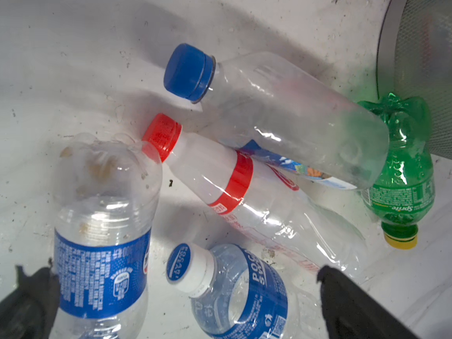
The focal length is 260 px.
(1) For someone standing across from the camera and looking straight back at it, is the blue-labelled bottle @ (102, 228) to the right or left of the white-capped bottle @ (245, 301)?
Solution: right
(2) Where would the blue-labelled bottle @ (102, 228) land, top or bottom, once the image is given a quarter-turn counterclockwise?
Solution: bottom
